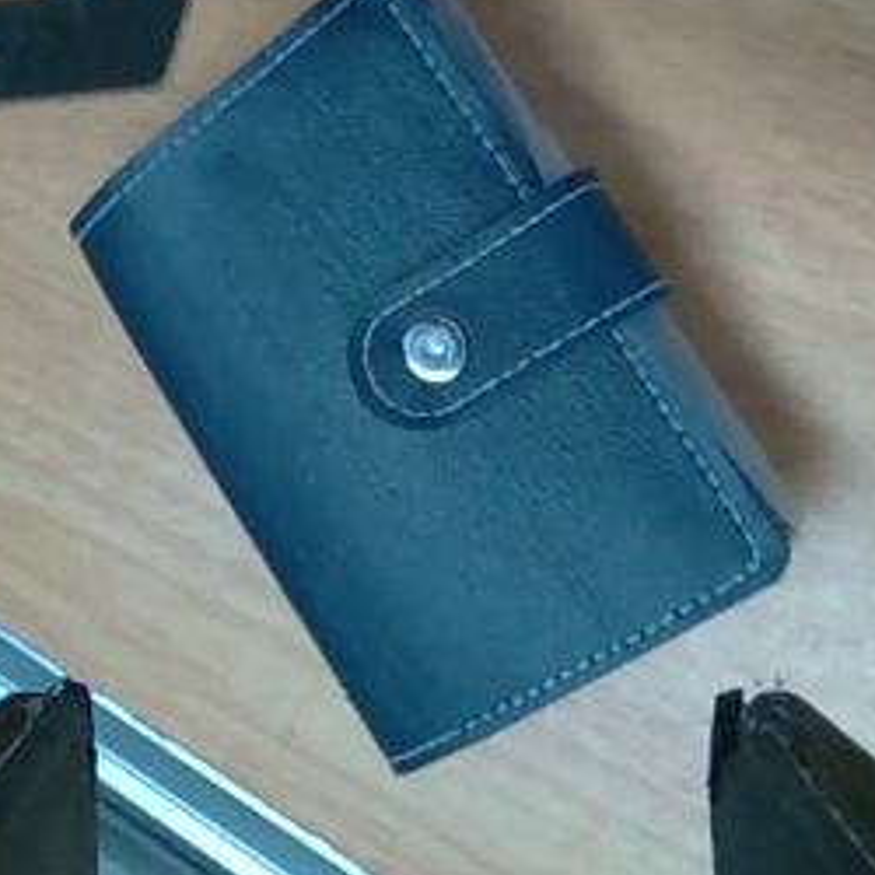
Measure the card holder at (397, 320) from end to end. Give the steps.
Physical size ≈ 10.1 cm
Opposite edges: (246, 66), (615, 665)
Size in the image = √((615 − 246)² + (665 − 66)²) = 704 px
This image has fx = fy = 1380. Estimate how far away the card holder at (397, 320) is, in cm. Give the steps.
Depth = focal length × physical size / size in the image = 1380 × 10.1 / 704 = 19.8 cm
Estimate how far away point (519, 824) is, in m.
0.226
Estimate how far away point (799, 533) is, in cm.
20.1
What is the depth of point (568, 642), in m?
0.195
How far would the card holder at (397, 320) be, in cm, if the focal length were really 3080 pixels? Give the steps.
Depth = focal length × physical size / size in the image = 3080 × 10.1 / 704 = 44.2 cm
